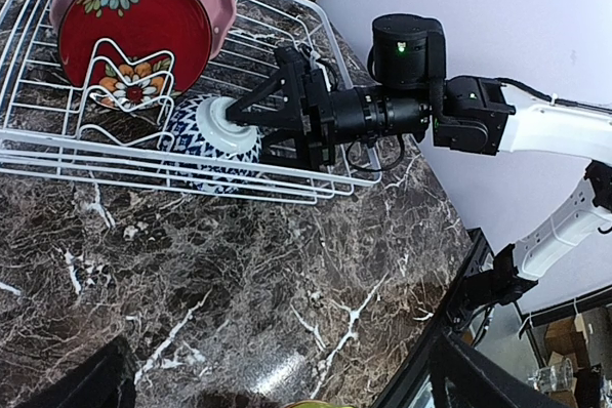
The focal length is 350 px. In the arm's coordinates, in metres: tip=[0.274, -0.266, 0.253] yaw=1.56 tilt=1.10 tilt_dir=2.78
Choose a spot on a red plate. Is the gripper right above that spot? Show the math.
Red plate: pixel (141, 9)
Spot straight below the gripper: (129, 359)
Offset right in the picture ≈ -0.076 m, after correcting for the viewing angle (in raw pixels, the point is right of the landing spot)
Offset up in the picture ≈ 0.290 m
Picture right, in the arm's axes = (cos(yaw), sin(yaw)) = (cos(1.56), sin(1.56)) = (0.011, 1.000)
Picture up, in the arm's axes = (-sin(yaw), cos(yaw)) = (-1.000, 0.011)
Move = offset right × picture right + offset up × picture up = -0.076 × (0.011, 1.000) + 0.290 × (-1.000, 0.011) = (-0.291, -0.073) m
Goal = tip + move = (0.274, -0.266) + (-0.291, -0.073) = (-0.017, -0.339) m
Distance to move = √((-0.291)² + (-0.073)²) = 0.300 m
Lined up (within 0.02 m)? 0.300 ≥ 0.02, so no
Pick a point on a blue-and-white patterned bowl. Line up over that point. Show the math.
Blue-and-white patterned bowl: pixel (198, 125)
Spot straight below the gripper: (129, 359)
Offset right in the picture ≈ 0.018 m
Offset up in the picture ≈ 0.215 m
Picture right, in the arm's axes = (cos(yaw), sin(yaw)) = (cos(1.56), sin(1.56)) = (0.011, 1.000)
Picture up, in the arm's axes = (-sin(yaw), cos(yaw)) = (-1.000, 0.011)
Move = offset right × picture right + offset up × picture up = 0.018 × (0.011, 1.000) + 0.215 × (-1.000, 0.011) = (-0.215, 0.020) m
Goal = tip + move = (0.274, -0.266) + (-0.215, 0.020) = (0.059, -0.246) m
Distance to move = √((-0.215)² + 0.020²) = 0.216 m
Lined up before the move (within 0.02 m)? 0.216 ≥ 0.02, so no
